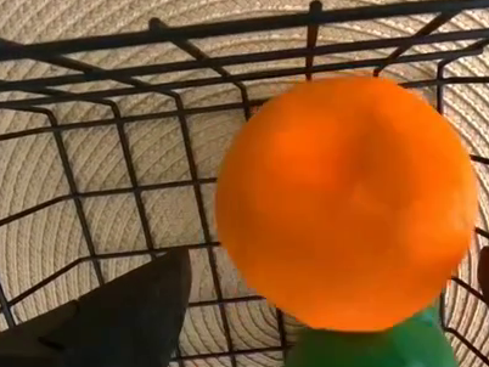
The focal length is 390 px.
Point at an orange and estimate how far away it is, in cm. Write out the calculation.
Pixel: (346, 202)
Endpoints: (280, 307), (413, 94)
Size in the image = √((413 − 280)² + (307 − 94)²) = 251 px
Real size ≈ 7.4 cm
Depth = focal length × real size / size in the image = 390 × 7.4 / 251 = 11.5 cm
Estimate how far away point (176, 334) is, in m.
0.096
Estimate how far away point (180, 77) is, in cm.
15.5
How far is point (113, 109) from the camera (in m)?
0.157
